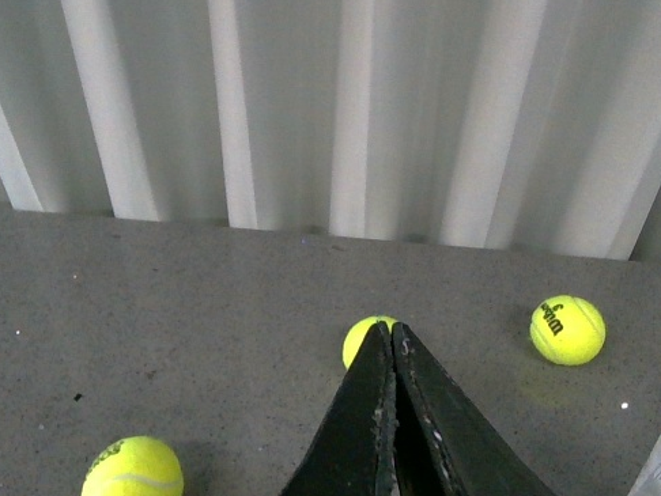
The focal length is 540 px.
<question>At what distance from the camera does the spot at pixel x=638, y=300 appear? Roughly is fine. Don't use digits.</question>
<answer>Sixty-four centimetres</answer>
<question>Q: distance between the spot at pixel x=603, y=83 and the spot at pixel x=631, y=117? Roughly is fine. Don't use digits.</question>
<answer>Five centimetres</answer>
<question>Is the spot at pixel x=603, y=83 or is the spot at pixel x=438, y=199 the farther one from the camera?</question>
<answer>The spot at pixel x=438, y=199</answer>
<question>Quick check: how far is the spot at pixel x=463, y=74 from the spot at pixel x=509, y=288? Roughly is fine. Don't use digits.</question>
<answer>Twenty-six centimetres</answer>
